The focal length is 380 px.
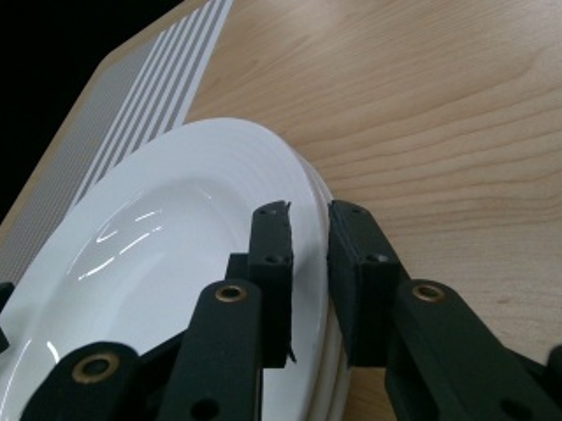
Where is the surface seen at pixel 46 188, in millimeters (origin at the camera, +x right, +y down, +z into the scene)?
(-292, -27, 469)

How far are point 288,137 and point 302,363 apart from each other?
0.170 metres

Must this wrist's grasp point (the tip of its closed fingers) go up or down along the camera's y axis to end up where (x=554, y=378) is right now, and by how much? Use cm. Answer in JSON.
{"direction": "down", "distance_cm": 1.8}

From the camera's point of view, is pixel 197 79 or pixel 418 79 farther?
pixel 197 79

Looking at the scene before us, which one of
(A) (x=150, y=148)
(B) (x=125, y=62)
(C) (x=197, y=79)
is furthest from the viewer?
(B) (x=125, y=62)

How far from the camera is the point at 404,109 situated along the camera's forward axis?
0.192 meters

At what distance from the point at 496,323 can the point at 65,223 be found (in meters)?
0.226

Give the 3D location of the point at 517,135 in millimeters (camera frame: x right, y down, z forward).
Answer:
(93, -29, 150)

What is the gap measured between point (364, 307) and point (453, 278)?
7.6cm

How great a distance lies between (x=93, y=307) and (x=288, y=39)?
0.236 meters

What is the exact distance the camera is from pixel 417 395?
6.6cm

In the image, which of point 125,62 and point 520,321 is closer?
point 520,321

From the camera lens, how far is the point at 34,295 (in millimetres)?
213

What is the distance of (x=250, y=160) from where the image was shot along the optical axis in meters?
0.160

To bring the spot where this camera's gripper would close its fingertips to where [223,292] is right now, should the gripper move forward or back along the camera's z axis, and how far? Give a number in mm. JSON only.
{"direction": "back", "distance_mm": 41}

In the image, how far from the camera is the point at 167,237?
0.204 meters

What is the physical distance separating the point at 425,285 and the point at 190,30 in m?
0.464

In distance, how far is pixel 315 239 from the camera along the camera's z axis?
10.6 cm

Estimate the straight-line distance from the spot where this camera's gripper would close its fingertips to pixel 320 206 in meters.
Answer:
0.011

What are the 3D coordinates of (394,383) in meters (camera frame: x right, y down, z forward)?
(0.021, 0.032, 0.071)

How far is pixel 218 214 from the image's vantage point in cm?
18.2

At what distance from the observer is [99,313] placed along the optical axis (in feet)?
0.683

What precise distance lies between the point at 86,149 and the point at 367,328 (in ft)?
1.510

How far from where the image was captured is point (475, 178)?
0.498ft

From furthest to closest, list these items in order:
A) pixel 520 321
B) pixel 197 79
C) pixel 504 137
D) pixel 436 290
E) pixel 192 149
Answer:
pixel 197 79, pixel 192 149, pixel 504 137, pixel 520 321, pixel 436 290

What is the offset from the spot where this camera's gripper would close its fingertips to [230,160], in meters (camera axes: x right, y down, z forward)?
(-0.030, -0.029, 0.058)

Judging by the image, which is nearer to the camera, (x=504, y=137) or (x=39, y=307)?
(x=504, y=137)
